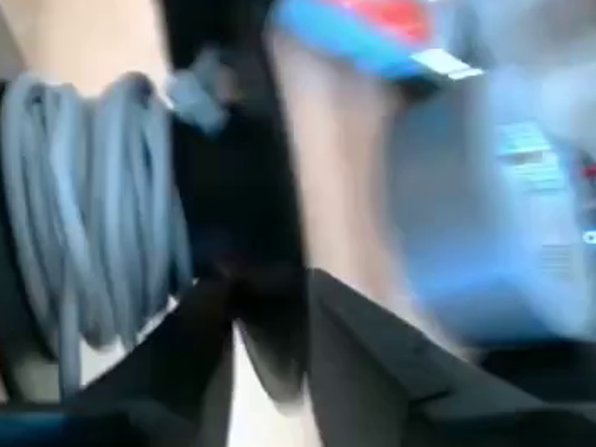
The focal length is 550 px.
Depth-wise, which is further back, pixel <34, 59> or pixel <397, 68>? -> pixel <397, 68>
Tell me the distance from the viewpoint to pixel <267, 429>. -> 6.7 inches
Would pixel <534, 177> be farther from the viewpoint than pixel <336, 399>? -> yes
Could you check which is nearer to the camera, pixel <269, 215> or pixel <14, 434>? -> pixel <14, 434>
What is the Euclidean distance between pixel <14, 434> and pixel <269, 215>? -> 2.6 inches
